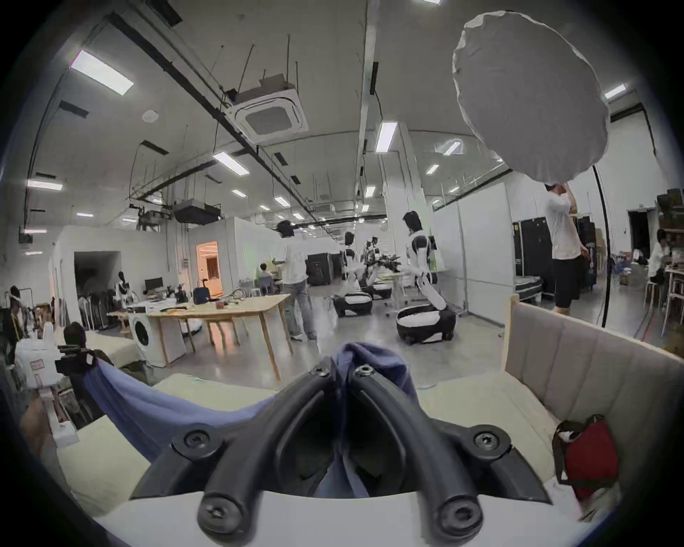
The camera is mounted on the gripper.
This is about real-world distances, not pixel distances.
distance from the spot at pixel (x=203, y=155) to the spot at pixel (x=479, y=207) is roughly 6.486 m
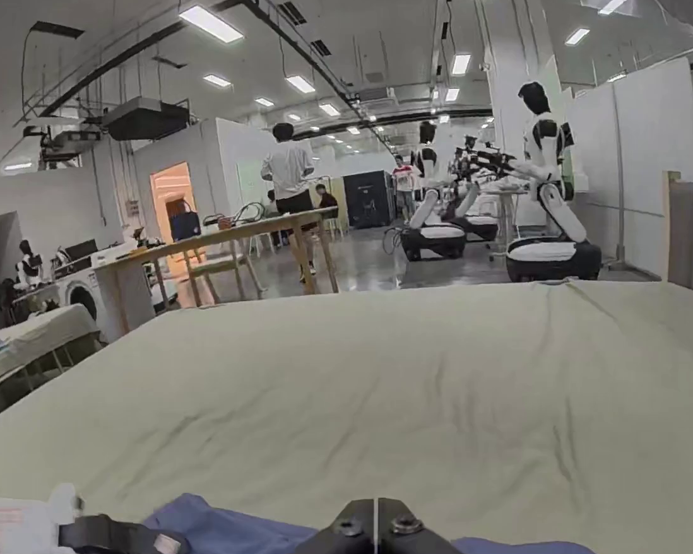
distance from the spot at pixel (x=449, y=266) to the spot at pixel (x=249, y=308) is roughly 2.749 m
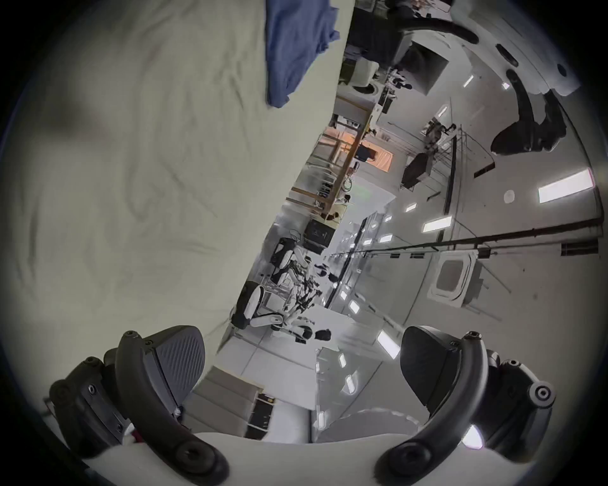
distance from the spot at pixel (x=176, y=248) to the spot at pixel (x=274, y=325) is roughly 2.393 m
